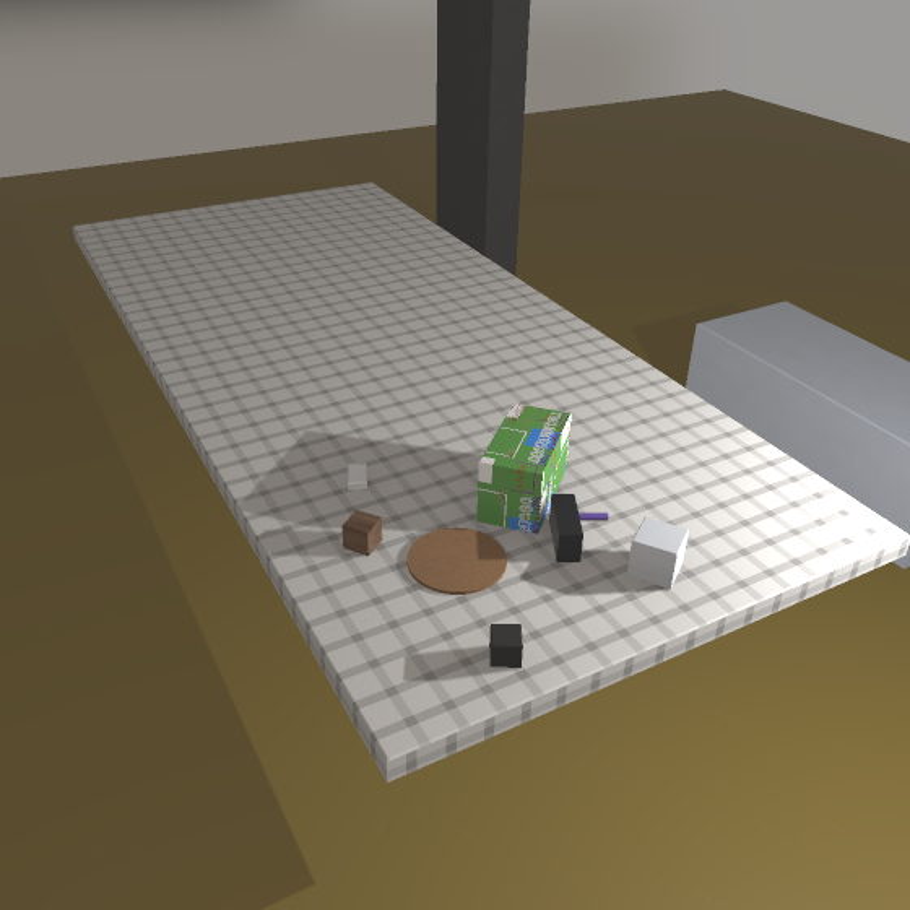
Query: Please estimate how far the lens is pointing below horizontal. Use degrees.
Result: 33°
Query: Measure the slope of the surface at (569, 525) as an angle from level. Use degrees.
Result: 0°
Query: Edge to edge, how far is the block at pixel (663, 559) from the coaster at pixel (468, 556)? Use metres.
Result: 0.123 metres
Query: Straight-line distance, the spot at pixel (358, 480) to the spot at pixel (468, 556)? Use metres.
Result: 0.179 metres
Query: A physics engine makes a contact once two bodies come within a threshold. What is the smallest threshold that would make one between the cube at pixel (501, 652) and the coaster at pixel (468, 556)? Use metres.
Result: 0.073 metres
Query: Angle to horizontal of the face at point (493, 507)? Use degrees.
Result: 90°
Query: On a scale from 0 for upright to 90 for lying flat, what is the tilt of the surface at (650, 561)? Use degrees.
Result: 0°
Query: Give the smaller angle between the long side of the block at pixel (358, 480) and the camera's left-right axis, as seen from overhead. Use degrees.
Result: 85°
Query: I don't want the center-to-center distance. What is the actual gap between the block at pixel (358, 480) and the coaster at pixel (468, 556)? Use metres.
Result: 0.110 metres
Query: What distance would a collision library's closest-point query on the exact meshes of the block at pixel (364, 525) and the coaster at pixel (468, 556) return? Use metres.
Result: 0.035 metres
